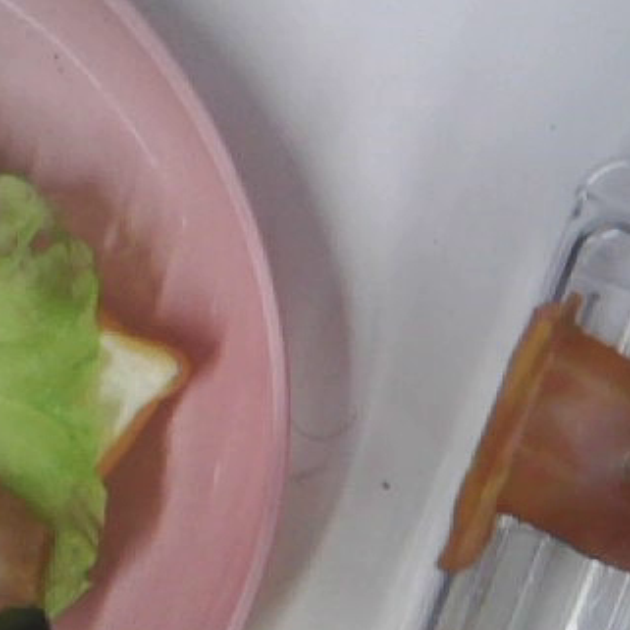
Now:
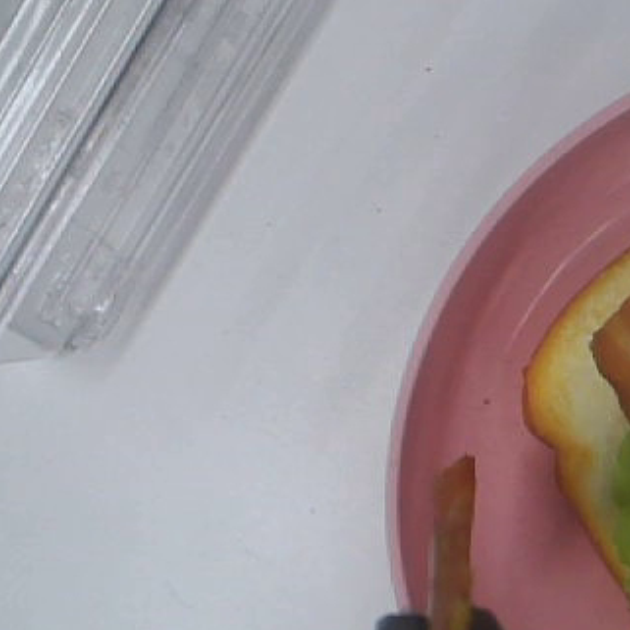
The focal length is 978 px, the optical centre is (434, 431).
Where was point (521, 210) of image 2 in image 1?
out of view
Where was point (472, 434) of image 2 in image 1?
out of view
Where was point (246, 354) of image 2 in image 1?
out of view
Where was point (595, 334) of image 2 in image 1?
out of view
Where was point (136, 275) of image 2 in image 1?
out of view
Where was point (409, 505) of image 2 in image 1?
out of view
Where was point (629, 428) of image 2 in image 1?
out of view
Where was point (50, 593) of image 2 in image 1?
out of view
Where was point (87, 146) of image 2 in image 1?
out of view
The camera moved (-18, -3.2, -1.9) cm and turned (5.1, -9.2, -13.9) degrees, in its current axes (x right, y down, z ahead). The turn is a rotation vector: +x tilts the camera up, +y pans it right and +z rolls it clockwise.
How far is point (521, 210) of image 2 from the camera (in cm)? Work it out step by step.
Match in image 1: out of view, so can't triangulate
Estimated depth ≈ 22.8 cm
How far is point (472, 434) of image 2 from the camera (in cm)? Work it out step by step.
Match in image 1: out of view, so can't triangulate
Estimated depth ≈ 24.5 cm
